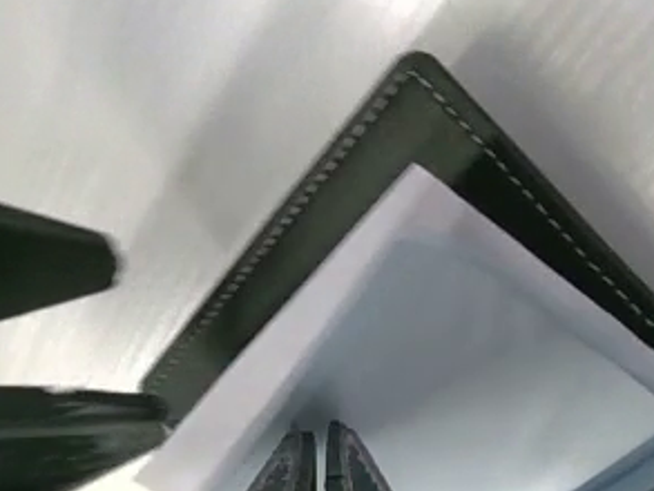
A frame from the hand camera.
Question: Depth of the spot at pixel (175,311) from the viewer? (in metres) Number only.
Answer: 0.219

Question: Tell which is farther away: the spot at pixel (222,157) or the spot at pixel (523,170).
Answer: spot at pixel (222,157)

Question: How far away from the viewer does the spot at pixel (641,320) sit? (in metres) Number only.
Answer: 0.138

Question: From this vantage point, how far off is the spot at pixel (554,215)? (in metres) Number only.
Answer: 0.139

